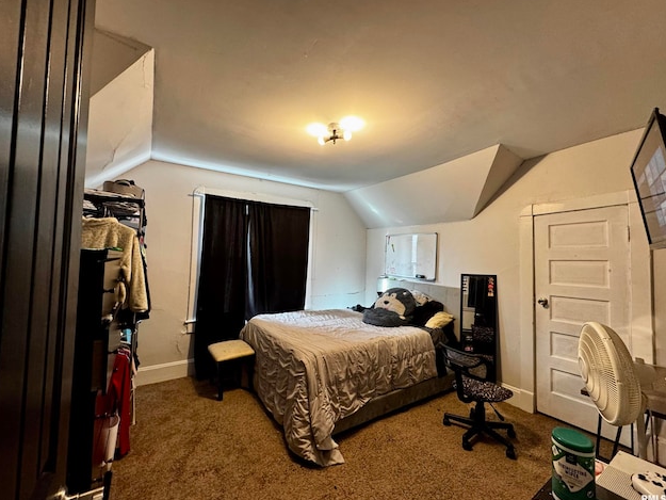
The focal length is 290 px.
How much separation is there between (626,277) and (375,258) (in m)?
3.05

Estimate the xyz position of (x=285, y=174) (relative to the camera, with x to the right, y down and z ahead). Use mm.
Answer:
(-614, -975, 3717)

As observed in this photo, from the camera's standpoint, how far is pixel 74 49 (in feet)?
1.89

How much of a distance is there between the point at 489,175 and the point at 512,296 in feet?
4.17

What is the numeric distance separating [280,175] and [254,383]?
2.49 meters

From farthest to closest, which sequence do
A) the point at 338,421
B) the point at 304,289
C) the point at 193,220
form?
1. the point at 304,289
2. the point at 193,220
3. the point at 338,421

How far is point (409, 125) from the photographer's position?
228 cm

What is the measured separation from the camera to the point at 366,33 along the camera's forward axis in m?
1.37

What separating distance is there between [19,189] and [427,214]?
3850 mm

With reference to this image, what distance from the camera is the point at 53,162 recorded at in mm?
492

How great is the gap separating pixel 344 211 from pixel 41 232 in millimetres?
4430

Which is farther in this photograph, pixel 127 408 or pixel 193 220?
pixel 193 220

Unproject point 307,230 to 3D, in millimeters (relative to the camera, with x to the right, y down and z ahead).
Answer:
(-378, -288, 4316)

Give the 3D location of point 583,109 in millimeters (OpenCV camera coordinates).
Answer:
(1715, -962, 1961)

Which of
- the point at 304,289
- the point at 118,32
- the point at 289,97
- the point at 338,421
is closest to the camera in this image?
the point at 118,32

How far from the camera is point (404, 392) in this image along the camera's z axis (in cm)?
270

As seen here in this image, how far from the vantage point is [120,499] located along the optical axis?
1.70 m

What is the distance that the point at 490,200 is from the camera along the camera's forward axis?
320 cm

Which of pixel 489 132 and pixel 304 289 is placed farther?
pixel 304 289

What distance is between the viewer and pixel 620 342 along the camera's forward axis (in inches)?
41.7

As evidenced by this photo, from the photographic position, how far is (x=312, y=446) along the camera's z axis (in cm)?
203

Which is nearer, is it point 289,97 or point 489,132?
point 289,97

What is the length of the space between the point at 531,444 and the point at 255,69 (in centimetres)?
331
